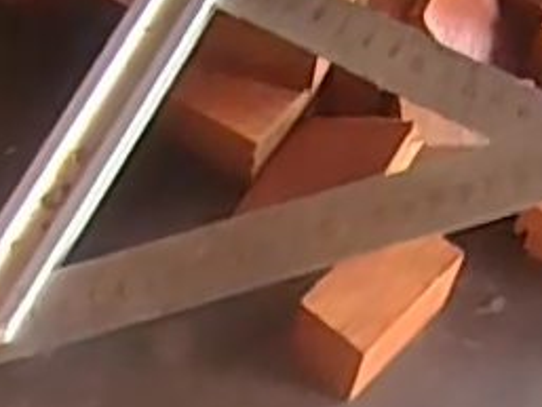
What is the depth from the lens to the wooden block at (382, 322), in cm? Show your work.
Edge pixels: (444, 237), (310, 376)
Real size across the line of sight ≈ 6.5 cm
Size in pixels = √((444 − 310)² + (376 − 237)²) = 193 px
Focal length ≈ 1230 px
Distance = focal length × real size / size in pixels = 1230 × 6.5 / 193 = 41.4 cm
